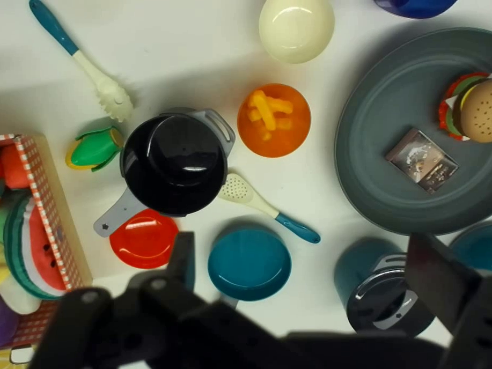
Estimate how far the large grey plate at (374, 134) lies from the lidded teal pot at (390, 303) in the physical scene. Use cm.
21.0 centimeters
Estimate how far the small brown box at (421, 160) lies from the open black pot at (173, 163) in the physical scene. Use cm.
30.9 centimeters
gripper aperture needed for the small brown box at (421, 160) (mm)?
49 millimeters
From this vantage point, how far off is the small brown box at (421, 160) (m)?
0.484 meters
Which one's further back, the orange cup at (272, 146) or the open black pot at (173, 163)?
the open black pot
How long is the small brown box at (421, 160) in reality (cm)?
7.9 centimeters
